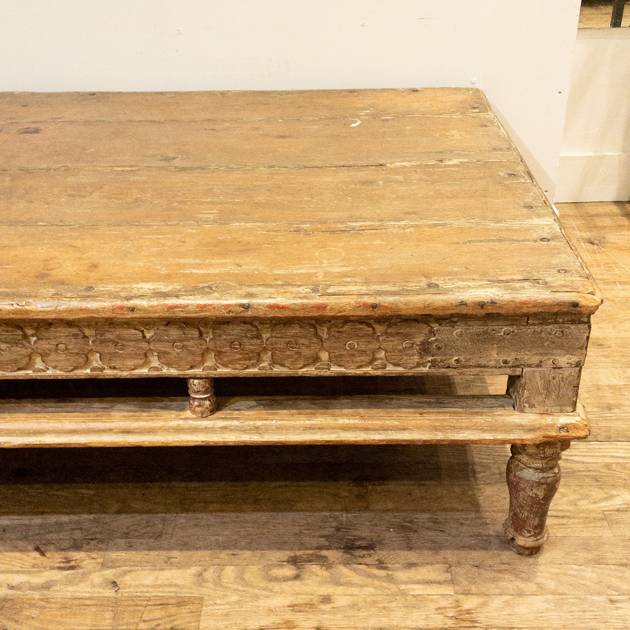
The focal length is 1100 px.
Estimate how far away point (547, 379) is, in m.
1.418
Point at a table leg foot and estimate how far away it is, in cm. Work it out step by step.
Pixel: (531, 493)
Opposite edges: (521, 555), (540, 444)
Size in the image = √((540 − 521)² + (555 − 444)²) = 113 px
Actual size ≈ 15.5 cm
Distance = focal length × actual size ÷ size in the image = 1100 × 15.5 ÷ 113 = 150.9 cm
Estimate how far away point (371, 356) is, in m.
1.417
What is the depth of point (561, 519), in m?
1.650
